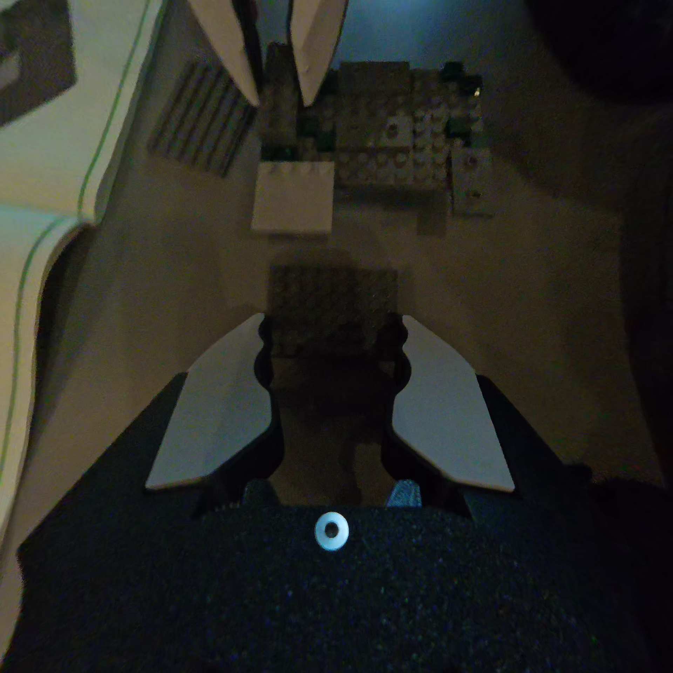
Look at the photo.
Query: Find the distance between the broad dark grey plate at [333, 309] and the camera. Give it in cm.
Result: Roughly 14.2 centimetres.
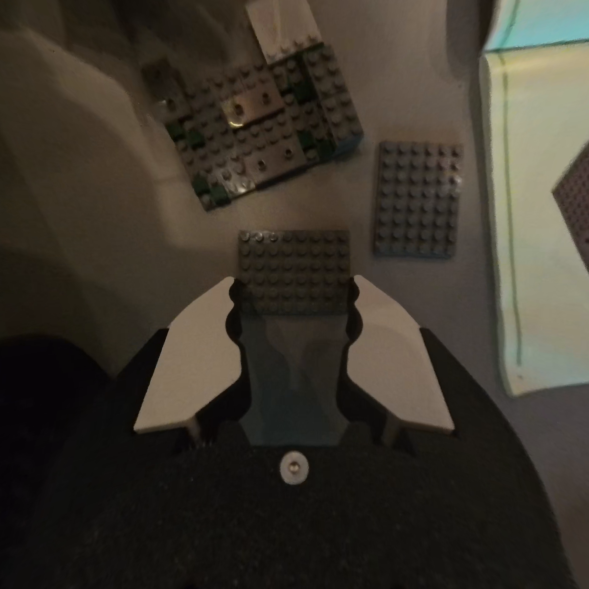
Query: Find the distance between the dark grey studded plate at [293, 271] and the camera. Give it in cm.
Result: Roughly 14.3 centimetres.
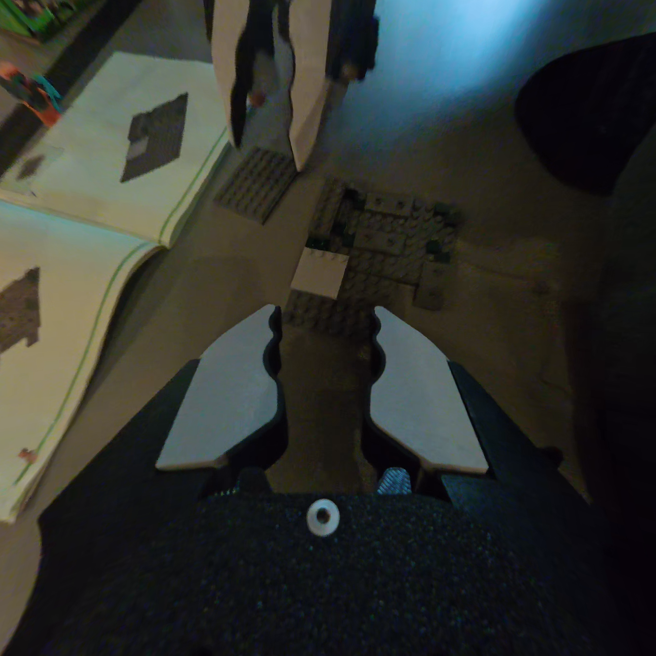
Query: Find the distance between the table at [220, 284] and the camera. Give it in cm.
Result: Roughly 19.8 centimetres.
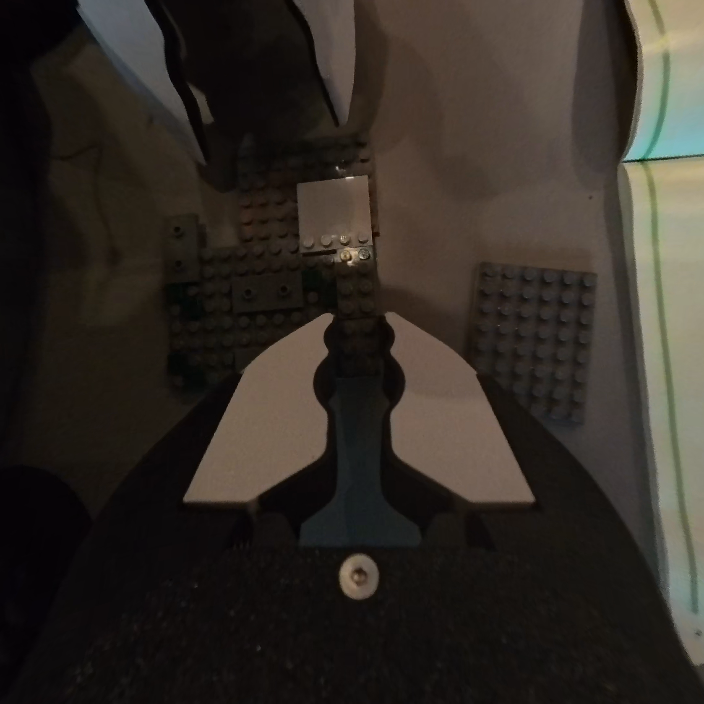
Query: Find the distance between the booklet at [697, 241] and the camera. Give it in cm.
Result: Roughly 13.3 centimetres.
